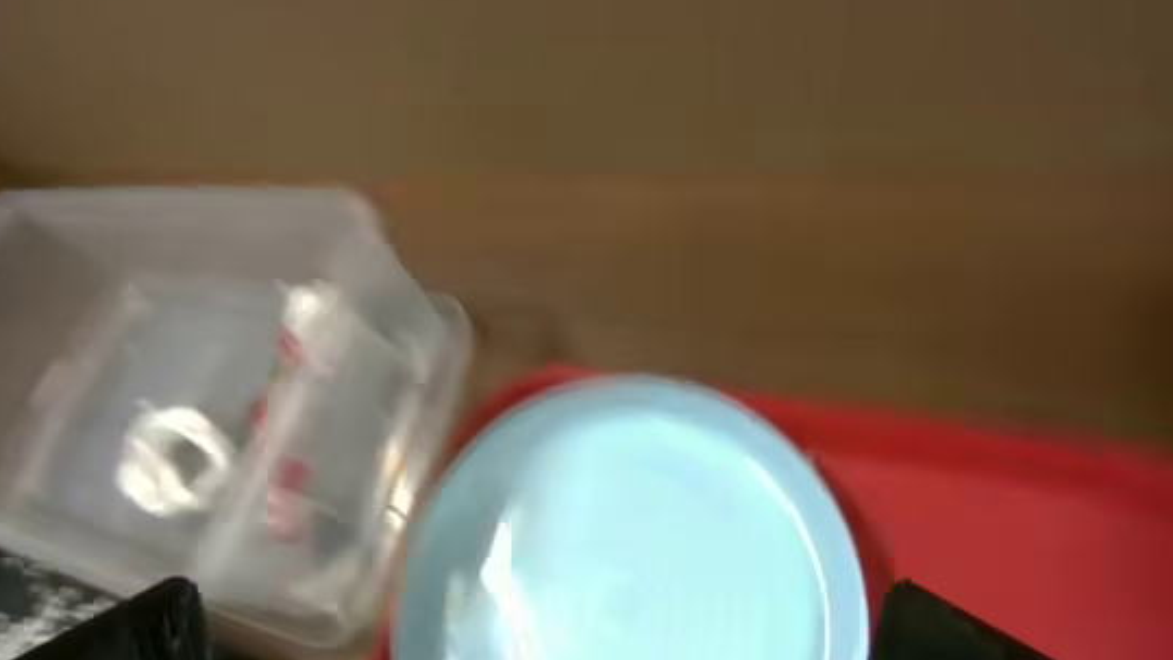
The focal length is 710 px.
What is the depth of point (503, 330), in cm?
37.8
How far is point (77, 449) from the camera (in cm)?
45.0
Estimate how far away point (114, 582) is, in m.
0.27
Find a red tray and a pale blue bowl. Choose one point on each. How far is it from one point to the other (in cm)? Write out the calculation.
Red tray: at (1071, 534), depth ≈ 24.2 cm
Pale blue bowl: at (636, 615), depth ≈ 28.1 cm
Difference in the image plane ≈ 15.2 cm
Depth difference = 28.1 − 24.2 = 3.9 cm
Distance = √(difference in the image plane² + depth difference²) = √(15.2² + 3.9²) = 15.7 cm
